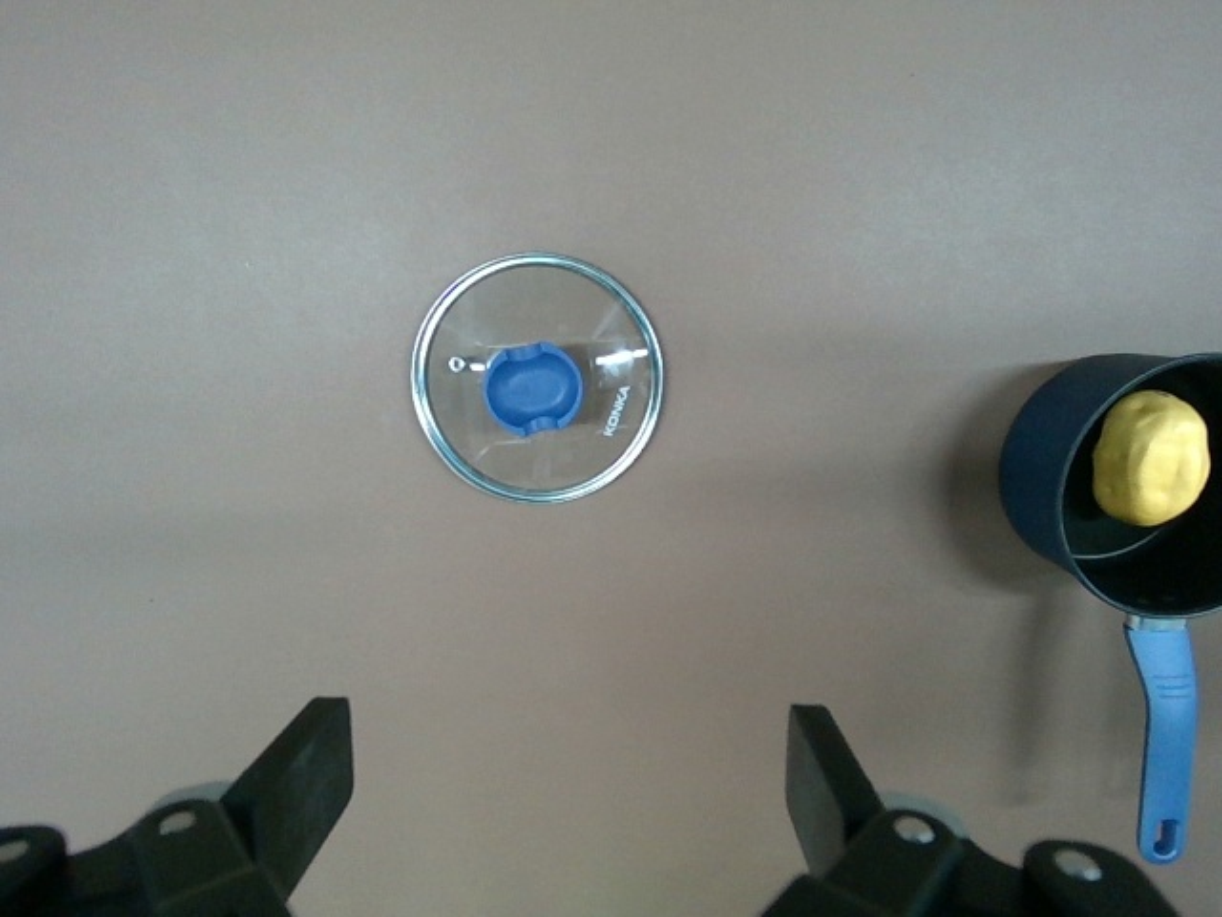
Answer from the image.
**Can you tell whether the lid is broader than 0.088 meters?
[1] Yes
[2] No**
1

**What is the direct line distance between the pot at pixel (1045, 480) and the potato at pixel (1152, 457)?
[1] 0.141 meters
[2] 0.073 meters
[3] 0.037 meters**
2

